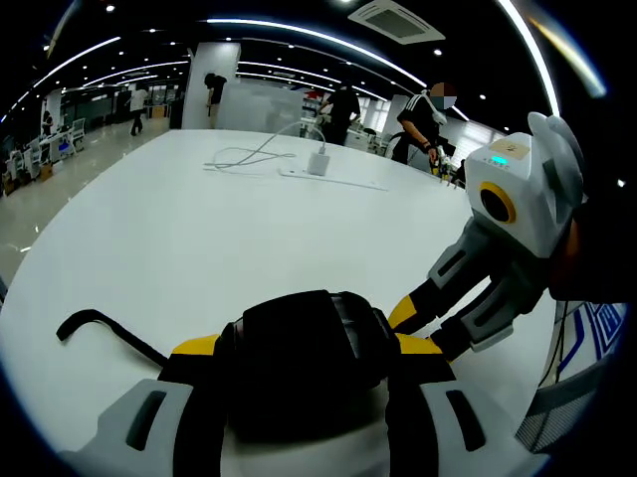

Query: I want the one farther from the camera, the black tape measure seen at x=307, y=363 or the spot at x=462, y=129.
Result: spot at x=462, y=129
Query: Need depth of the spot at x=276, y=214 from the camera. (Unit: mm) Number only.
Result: 295
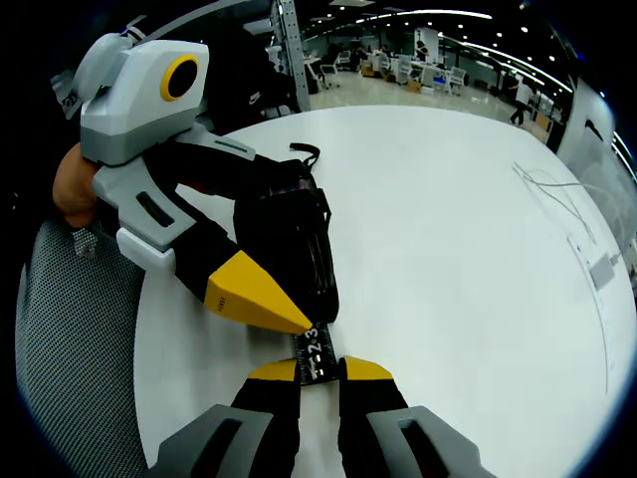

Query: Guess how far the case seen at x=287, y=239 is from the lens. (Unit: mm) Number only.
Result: 88
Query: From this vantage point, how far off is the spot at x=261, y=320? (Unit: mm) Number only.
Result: 88
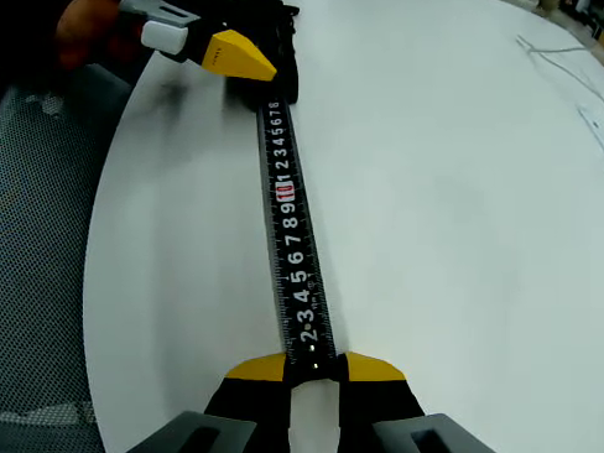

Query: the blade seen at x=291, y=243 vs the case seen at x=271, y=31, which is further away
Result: case
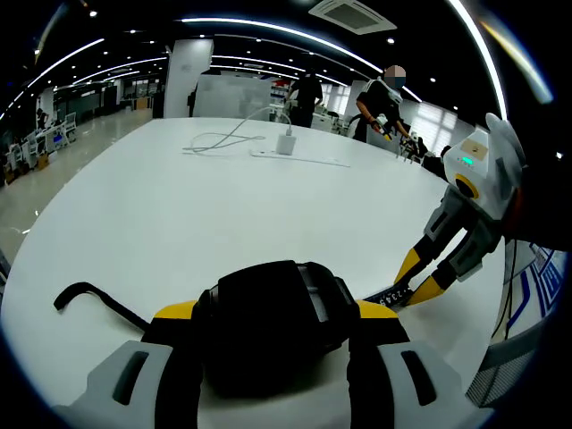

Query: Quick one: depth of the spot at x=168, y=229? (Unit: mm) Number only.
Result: 191
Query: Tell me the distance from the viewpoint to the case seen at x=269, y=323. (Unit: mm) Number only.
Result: 69
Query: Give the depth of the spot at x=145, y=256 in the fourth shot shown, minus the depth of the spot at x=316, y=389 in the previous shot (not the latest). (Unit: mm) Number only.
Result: 38
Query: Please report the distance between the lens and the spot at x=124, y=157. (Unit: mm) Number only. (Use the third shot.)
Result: 198
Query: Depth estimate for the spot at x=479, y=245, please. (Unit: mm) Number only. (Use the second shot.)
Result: 156
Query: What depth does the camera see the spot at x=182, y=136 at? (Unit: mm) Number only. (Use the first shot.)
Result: 627
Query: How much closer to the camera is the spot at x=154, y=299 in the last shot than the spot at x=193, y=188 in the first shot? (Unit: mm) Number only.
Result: 181
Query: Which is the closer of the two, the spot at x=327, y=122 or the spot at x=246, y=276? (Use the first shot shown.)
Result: spot at x=246, y=276
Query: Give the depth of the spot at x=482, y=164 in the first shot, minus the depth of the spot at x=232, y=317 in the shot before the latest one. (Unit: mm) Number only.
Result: -58
